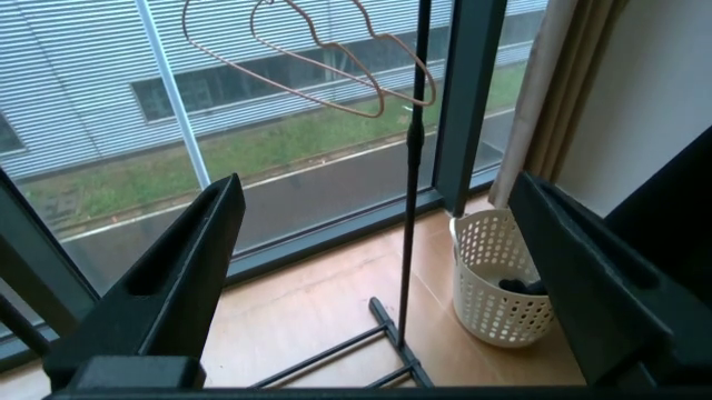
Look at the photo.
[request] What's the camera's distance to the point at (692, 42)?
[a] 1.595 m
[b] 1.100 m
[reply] b
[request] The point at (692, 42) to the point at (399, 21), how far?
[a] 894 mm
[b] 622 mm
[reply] a
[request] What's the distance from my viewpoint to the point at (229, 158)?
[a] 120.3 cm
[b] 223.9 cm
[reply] a
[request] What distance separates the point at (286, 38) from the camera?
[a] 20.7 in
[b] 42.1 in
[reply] b
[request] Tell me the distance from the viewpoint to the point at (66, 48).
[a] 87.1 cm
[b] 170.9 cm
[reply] a
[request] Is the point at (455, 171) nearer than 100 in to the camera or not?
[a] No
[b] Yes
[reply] b
